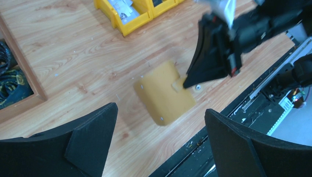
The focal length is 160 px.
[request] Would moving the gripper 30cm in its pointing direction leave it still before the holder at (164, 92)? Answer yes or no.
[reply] No.
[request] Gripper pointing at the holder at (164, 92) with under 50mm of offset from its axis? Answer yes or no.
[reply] No.
